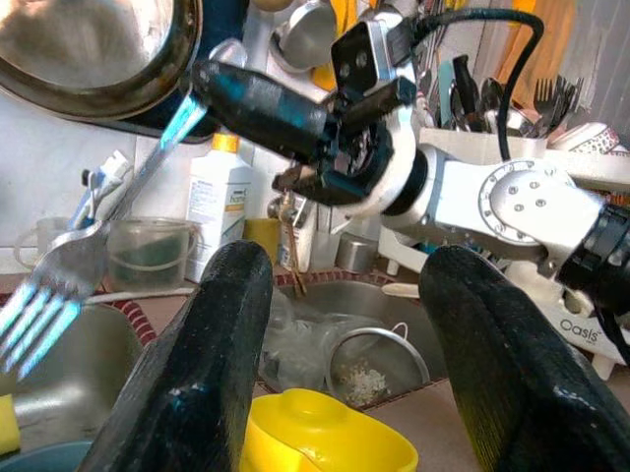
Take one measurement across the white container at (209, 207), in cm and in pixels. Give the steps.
True size: about 8.5 cm
Opposite edges: (187, 205), (244, 211)
Apparent size = sqrt((244 - 187)^2 + (211 - 205)^2) = 57 px
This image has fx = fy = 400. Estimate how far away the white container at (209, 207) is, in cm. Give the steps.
Distance from the camera = focal length * true size / apparent size = 400 * 8.5 / 57 = 59.6 cm
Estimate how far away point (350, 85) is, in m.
0.231
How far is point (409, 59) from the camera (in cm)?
21.8
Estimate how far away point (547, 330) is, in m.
0.066
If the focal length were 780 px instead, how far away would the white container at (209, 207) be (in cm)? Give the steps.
Distance from the camera = focal length * true size / apparent size = 780 * 8.5 / 57 = 116.3 cm
